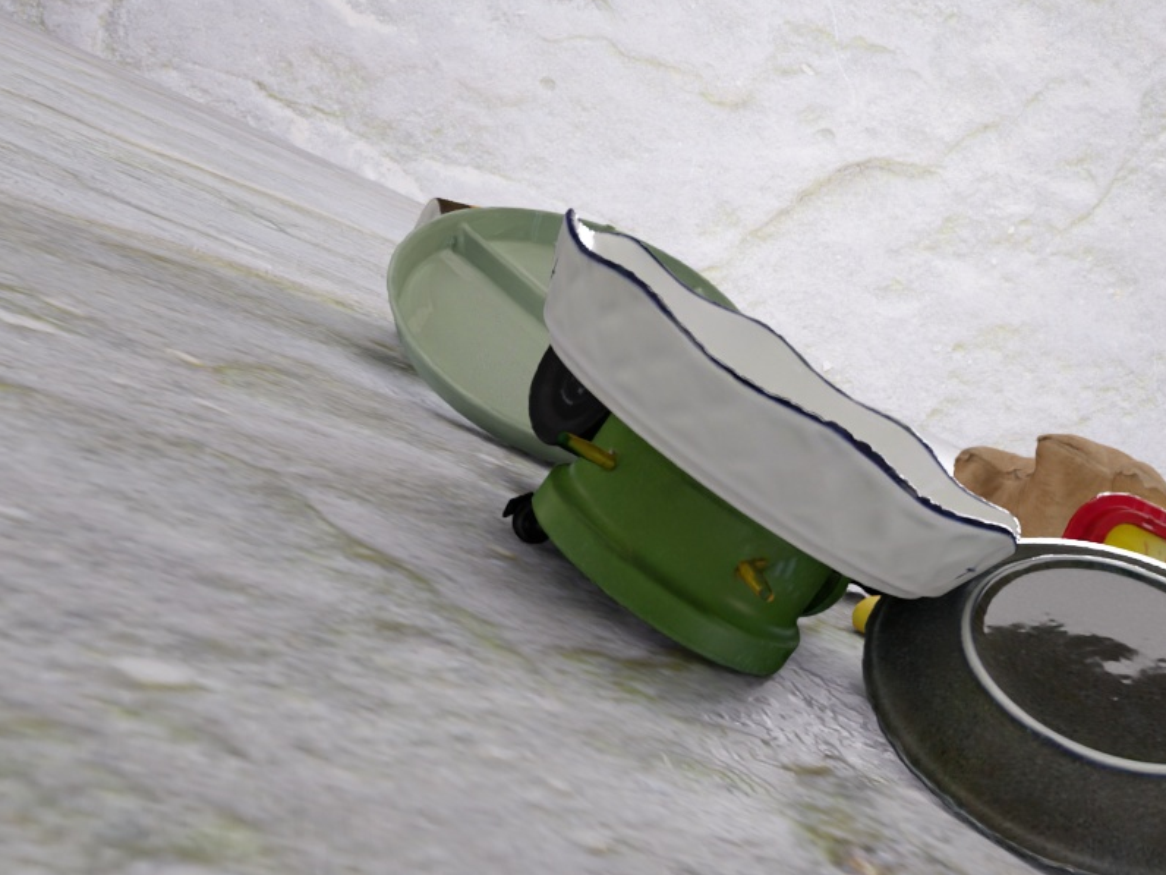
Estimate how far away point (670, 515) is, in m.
0.640
